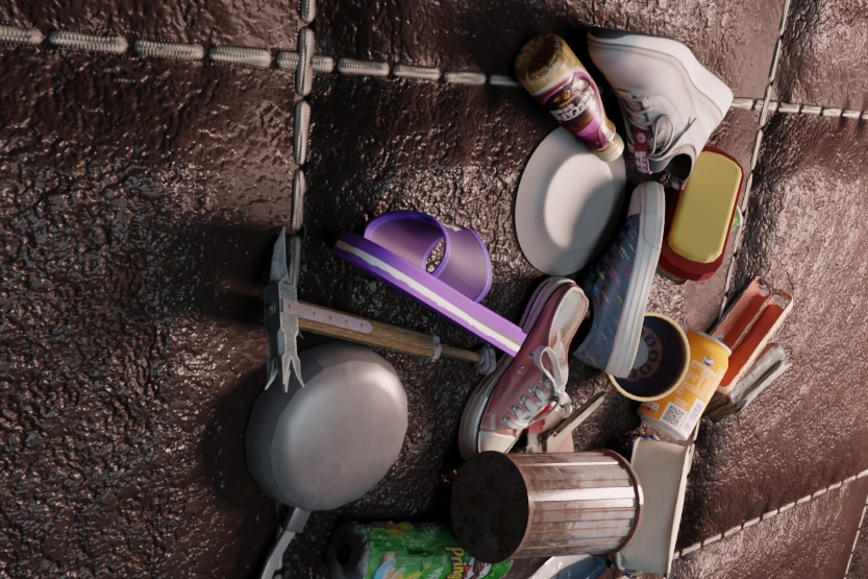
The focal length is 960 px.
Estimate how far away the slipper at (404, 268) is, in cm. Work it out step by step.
Edges: (340, 235), (523, 342)
True size parallel to the image plane ≈ 20.6 cm
Size in pixels = √((523 - 340)² + (342 - 235)²) = 212 px
Distance = focal length · true size / size in pixels = 960 · 20.6 / 212 = 93.3 cm
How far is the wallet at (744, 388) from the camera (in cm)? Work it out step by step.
Edges: (709, 418), (785, 351)
True size parallel to the image plane ≈ 15.2 cm
Size in pixels = √((785 - 709)² + (418 - 351)²) = 101 px
Distance = focal length · true size / size in pixels = 960 · 15.2 / 101 = 144.5 cm
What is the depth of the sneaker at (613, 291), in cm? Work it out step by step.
Edges: (644, 181), (603, 372)
True size parallel to the image plane ≈ 23.3 cm
Size in pixels = √((644 - 603)² + (372 - 181)²) = 195 px
Distance = focal length · true size / size in pixels = 960 · 23.3 / 195 = 114.7 cm
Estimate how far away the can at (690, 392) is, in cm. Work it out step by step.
Edges: (711, 336), (658, 434)
True size parallel to the image plane ≈ 15.3 cm
Size in pixels = √((711 - 658)² + (434 - 336)²) = 111 px
Distance = focal length · true size / size in pixels = 960 · 15.3 / 111 = 132.3 cm
